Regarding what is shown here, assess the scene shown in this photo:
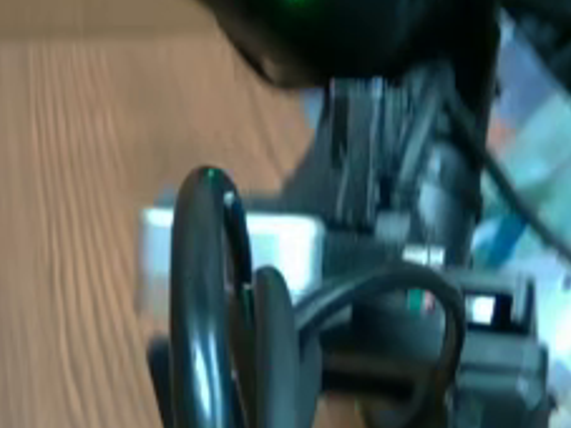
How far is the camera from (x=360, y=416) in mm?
574

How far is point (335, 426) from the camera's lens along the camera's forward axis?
567 mm

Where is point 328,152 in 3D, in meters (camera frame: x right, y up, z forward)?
(0.013, 0.019, 0.259)

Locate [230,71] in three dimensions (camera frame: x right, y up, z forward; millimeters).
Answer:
(-58, 146, 873)

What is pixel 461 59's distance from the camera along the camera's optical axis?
0.872ft

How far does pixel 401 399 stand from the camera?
10.12 inches

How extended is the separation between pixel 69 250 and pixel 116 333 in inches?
3.67

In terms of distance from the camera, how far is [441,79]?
26.2 centimetres

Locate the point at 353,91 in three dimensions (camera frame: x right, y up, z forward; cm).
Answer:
(2.0, 3.6, 25.2)

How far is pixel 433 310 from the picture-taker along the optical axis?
220 mm

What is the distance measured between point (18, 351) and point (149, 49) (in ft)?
1.333

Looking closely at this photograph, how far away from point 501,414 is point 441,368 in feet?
0.063

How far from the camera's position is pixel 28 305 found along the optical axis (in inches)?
24.11

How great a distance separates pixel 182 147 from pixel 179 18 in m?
0.192

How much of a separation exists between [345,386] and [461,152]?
0.083 m

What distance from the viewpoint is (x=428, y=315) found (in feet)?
0.721

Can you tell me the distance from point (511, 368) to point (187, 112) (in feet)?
2.092

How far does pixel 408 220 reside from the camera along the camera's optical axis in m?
0.247
